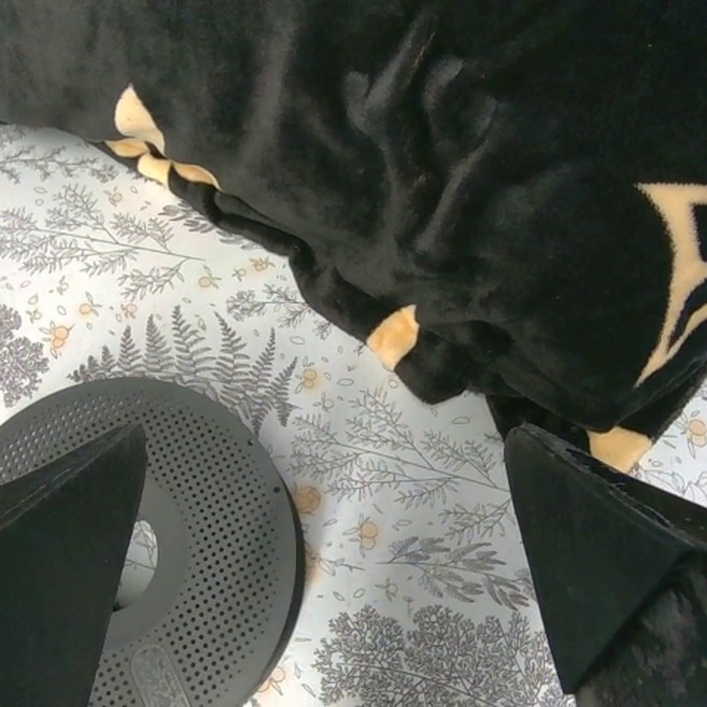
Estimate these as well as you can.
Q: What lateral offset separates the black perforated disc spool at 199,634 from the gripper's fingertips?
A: Left by 6.3cm.
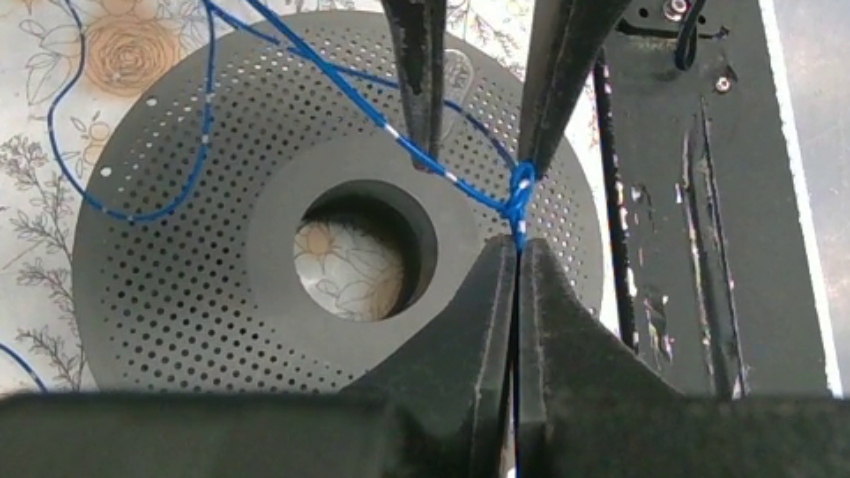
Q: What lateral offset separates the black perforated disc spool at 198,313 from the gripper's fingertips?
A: Left by 11.4cm.
